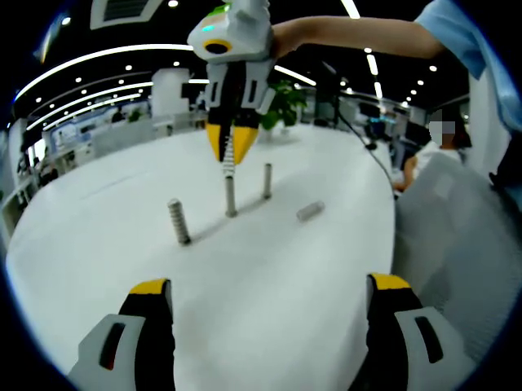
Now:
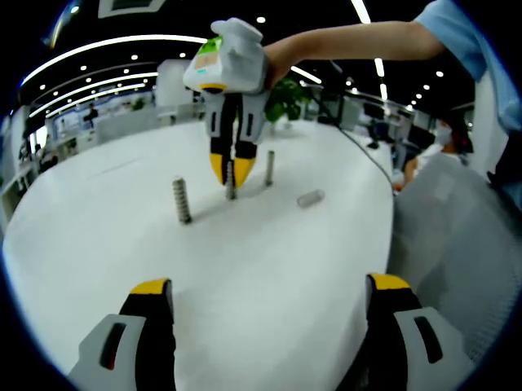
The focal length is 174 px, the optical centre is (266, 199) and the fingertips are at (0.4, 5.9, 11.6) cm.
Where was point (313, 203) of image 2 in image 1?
[313, 215]
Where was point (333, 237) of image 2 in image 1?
[335, 250]
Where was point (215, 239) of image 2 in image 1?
[215, 260]
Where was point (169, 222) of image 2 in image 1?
[167, 243]
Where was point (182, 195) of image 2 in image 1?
[179, 218]
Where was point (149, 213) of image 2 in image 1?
[148, 233]
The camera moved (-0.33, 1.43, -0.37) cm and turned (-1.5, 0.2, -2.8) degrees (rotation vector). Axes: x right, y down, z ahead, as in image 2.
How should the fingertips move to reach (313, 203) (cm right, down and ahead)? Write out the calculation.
Same point in image 1: (313, 215)
Lens distortion: small
Without the rotation = (313, 215) rotated by (1.5, -0.2, 2.8) degrees = (312, 213)
Parallax in y = 213 - 203 = 10 px
Pixels from centre = 213 - 199 = 14 px
Depth = (focal length * move down - pixels from centre * move ahead) / parallax = (174 * 1.43 - 14 * (-0.37)) / 10 = (248.82 - (-5.18)) / 10 = 254 / 10 = 25.4 cm
Right of the camera ~ 7.1 cm
Down from the camera ~ 0.6 cm
Offset = (right, down, depth) - fingertips = (7.1, 0.6, 25.4) - (0.4, 5.9, 11.6) = (6.7, -5.3, 13.8) cm
If I closed now, would that point be between the fingertips? no
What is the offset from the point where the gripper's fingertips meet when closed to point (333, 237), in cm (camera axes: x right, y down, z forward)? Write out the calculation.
Same point in image 1: (335, 250)
Lens distortion: too large to triangulate
Depth ~ 19.4 cm
Right of the camera ~ 8.2 cm
Down from the camera ~ 4.6 cm
Offset = (right, down, depth) - fingertips = (8.2, 4.6, 19.4) - (0.4, 5.9, 11.6) = (7.8, -1.3, 7.8) cm
If I closed now, would that point be between the fingertips? no
